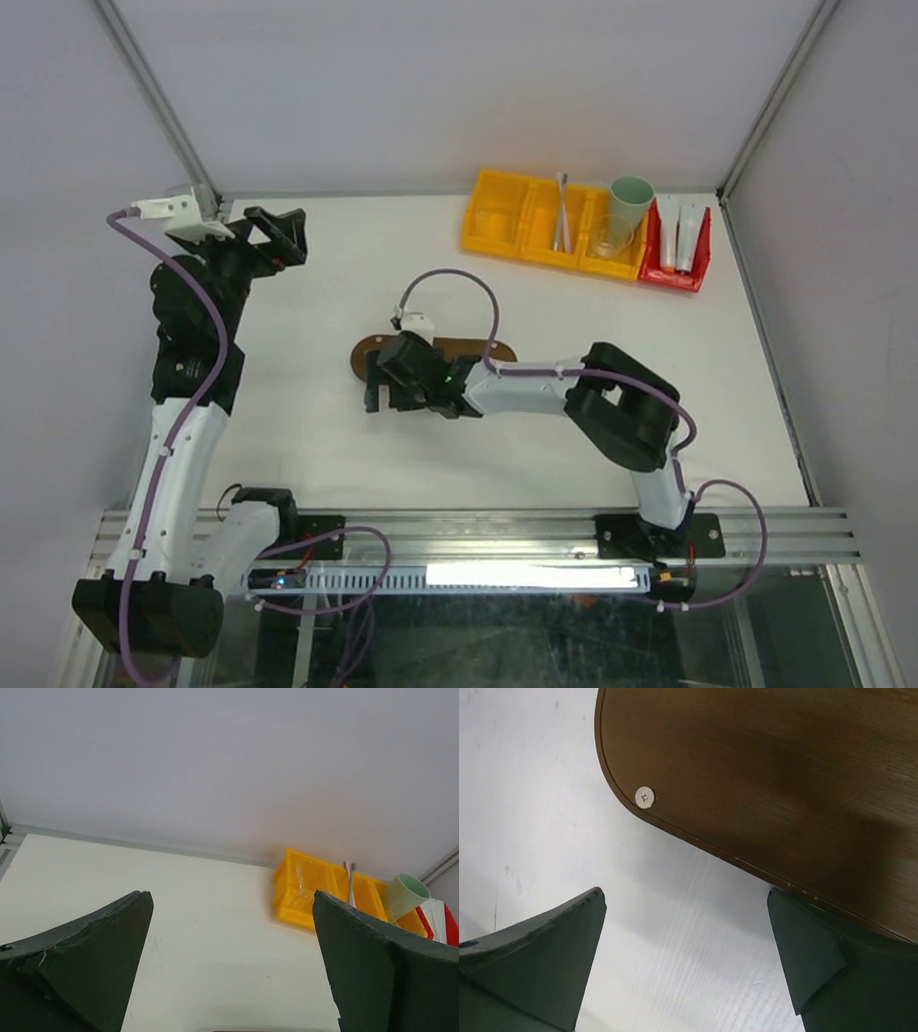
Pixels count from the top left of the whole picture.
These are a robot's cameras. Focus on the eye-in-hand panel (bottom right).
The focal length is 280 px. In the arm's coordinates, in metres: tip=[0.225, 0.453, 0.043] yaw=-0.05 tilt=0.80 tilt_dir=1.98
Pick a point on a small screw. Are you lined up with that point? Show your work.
Small screw: pixel (646, 797)
Spot straight below the gripper: (701, 885)
Error right in the image ≈ -0.029 m
Error up in the image ≈ 0.052 m
Image right, in the arm's axes = (cos(yaw), sin(yaw)) = (cos(-0.05), sin(-0.05)) = (0.999, -0.050)
Image up, in the arm's axes = (-sin(yaw), cos(yaw)) = (0.050, 0.999)
Move = error right × image right + error up × image up = -0.029 × (0.999, -0.050) + 0.052 × (0.050, 0.999) = (-0.026, 0.053) m
New position = tip + move = (0.225, 0.453) + (-0.026, 0.053) = (0.199, 0.506) m
Distance to move = √((-0.026)² + 0.053²) = 0.059 m
Lined up (within 0.02 m)? 0.059 ≥ 0.02, so no
